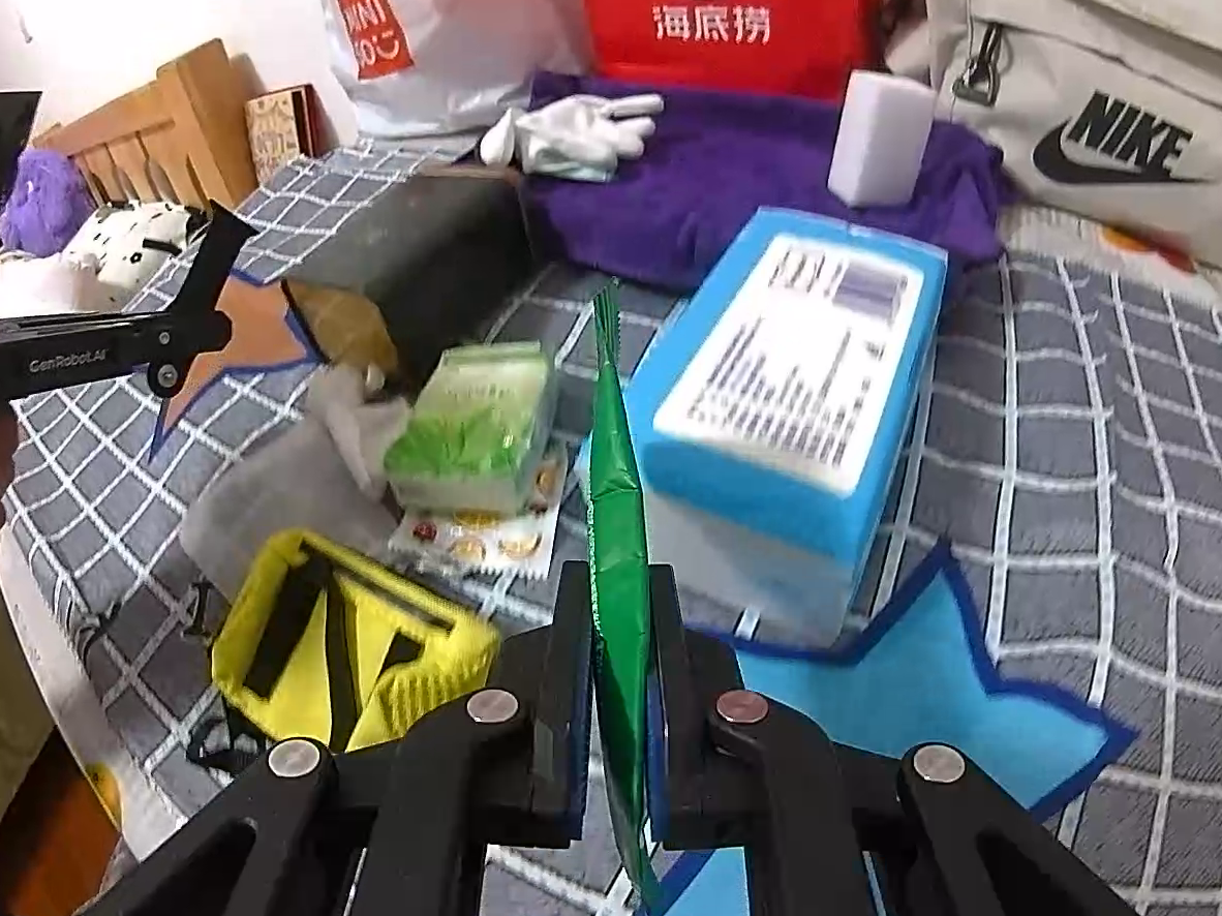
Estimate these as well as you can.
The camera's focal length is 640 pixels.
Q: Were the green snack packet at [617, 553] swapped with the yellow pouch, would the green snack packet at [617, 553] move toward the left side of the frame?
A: Yes.
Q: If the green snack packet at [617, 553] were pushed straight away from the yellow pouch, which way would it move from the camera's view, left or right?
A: Right.
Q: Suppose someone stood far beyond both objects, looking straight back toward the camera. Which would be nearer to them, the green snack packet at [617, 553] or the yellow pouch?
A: The yellow pouch.
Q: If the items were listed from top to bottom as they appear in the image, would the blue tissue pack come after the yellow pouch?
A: No.
